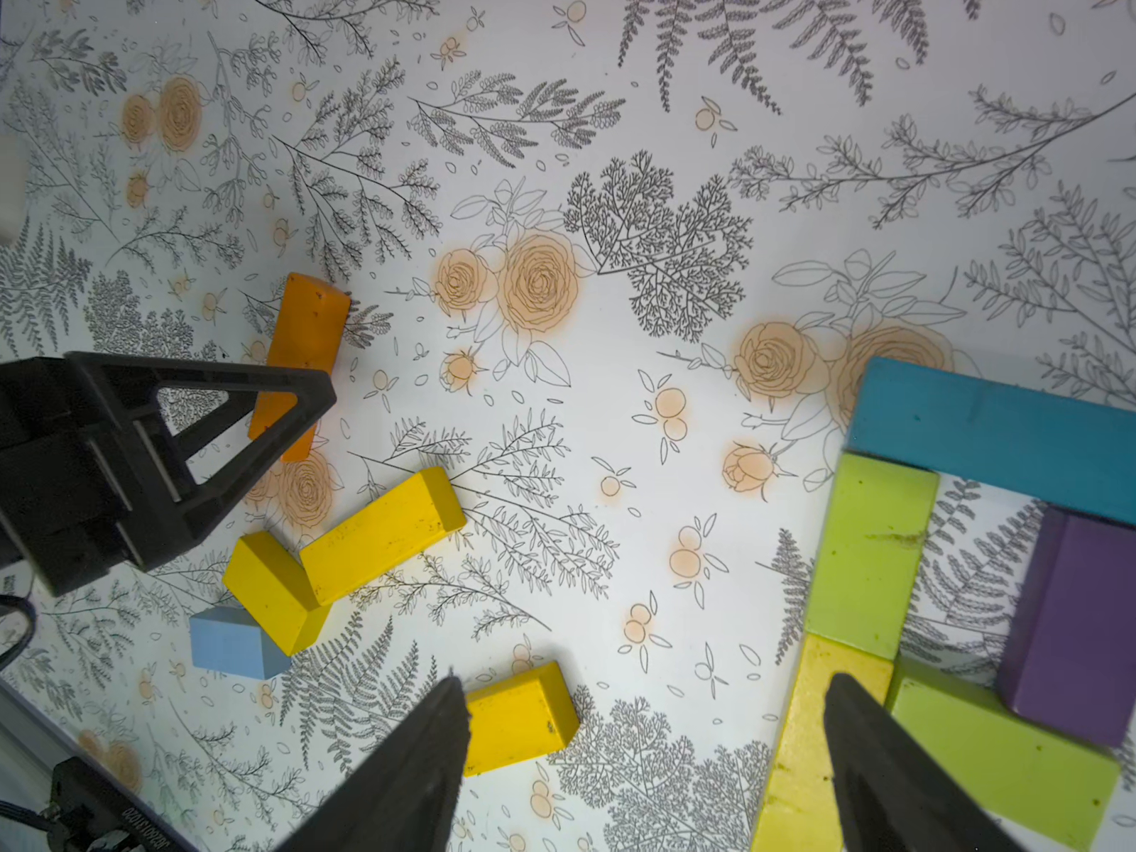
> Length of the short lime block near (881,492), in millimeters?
~59 millimeters
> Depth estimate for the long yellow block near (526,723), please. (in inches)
~8.1 inches
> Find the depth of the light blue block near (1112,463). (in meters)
~0.137 meters
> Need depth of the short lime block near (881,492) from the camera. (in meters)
~0.156 meters
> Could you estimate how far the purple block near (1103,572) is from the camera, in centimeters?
~13.9 centimeters
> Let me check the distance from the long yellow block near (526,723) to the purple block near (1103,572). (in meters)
~0.211 meters
